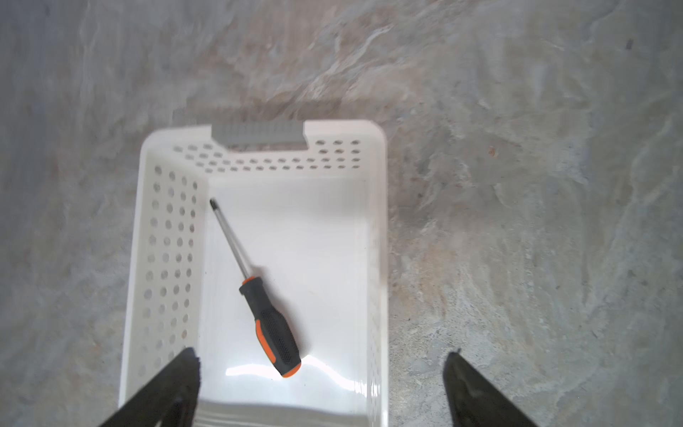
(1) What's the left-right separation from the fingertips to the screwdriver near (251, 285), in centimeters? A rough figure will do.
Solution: Left by 8 cm.
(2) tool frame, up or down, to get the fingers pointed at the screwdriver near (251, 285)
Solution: Down.
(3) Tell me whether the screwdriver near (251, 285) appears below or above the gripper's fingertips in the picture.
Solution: Above.
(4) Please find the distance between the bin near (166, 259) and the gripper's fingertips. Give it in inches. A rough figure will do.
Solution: 8 in.
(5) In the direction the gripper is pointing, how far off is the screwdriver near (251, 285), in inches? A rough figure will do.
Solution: 5 in.
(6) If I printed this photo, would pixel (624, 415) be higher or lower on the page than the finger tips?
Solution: Lower.
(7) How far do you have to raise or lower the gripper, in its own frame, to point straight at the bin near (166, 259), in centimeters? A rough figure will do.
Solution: Down by 5 cm.
